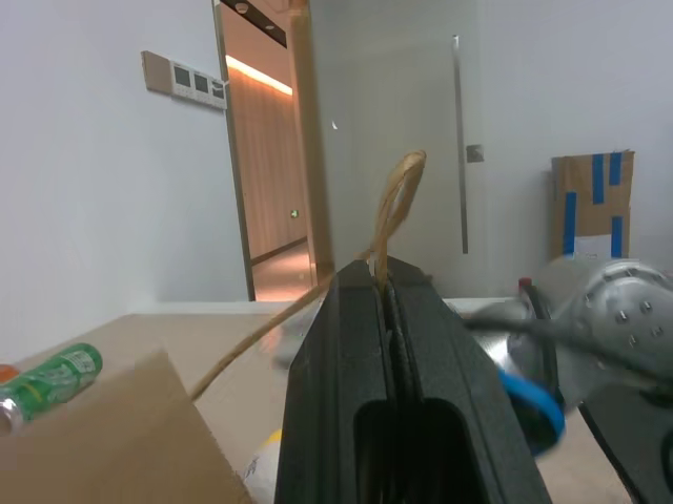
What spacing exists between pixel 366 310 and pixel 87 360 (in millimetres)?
579

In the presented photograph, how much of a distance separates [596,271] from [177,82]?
3.831ft

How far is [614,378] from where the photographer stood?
0.184 meters

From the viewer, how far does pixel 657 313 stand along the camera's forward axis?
0.602 feet

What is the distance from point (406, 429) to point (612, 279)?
17.4cm

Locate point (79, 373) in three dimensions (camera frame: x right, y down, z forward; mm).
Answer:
(-319, 148, 512)

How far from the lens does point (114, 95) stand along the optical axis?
2.907ft

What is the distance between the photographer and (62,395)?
47.9 centimetres

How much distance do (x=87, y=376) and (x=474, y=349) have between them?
58.7 cm

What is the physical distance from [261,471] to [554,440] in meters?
0.178

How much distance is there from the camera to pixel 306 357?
0.068m

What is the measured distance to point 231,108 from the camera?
1399 mm

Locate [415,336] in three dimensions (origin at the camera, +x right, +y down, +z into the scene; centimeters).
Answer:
(1.2, 1.3, 6.5)

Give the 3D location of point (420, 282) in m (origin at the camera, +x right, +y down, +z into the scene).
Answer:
(0.015, 0.005, 0.078)

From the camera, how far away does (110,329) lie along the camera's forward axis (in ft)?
2.623

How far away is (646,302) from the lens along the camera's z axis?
0.185 m

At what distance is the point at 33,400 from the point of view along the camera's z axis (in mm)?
442
